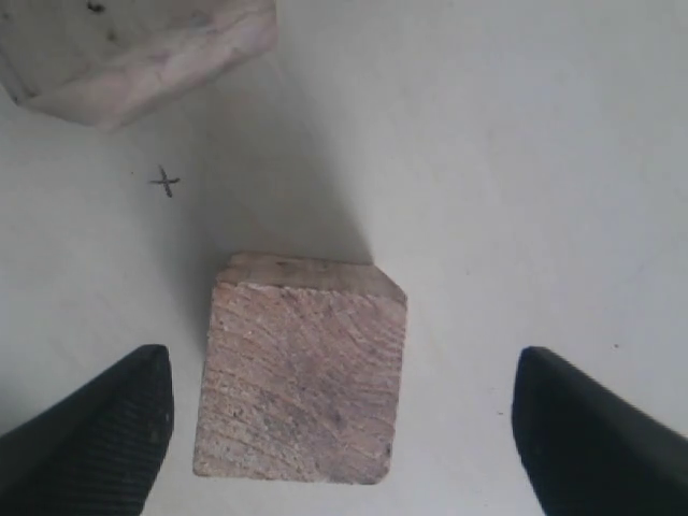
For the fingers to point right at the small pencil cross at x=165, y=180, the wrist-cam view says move up.
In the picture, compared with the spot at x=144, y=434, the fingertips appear higher.
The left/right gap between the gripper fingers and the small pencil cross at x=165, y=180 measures 5.6 cm to the left.
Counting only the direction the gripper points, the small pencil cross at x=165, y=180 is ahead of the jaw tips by 6.8 cm.
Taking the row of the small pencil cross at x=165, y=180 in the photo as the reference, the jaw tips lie below it.
